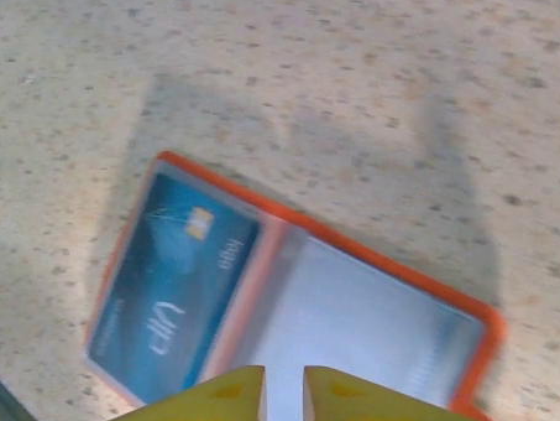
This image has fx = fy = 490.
If you measured the thin blue credit card with a tape, what would you get along its longest side?
=> ~8.6 cm.
What depth does the camera see the thin blue credit card at?
=> ~18.5 cm.
